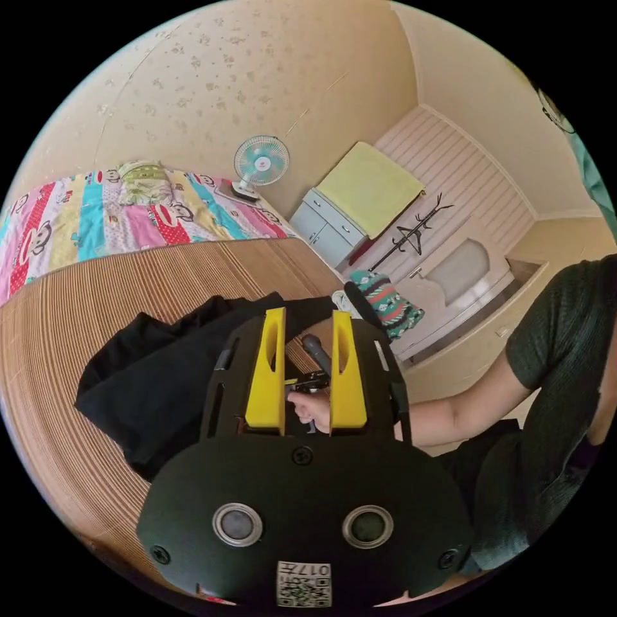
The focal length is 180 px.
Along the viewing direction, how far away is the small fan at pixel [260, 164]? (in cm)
About 101cm from the camera.

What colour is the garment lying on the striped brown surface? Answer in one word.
Black

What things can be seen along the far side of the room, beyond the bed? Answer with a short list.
Fan, cabinet, coat stand, door

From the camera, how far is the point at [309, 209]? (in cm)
I'd estimate 210cm.

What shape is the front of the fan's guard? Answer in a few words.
Round, like a circle

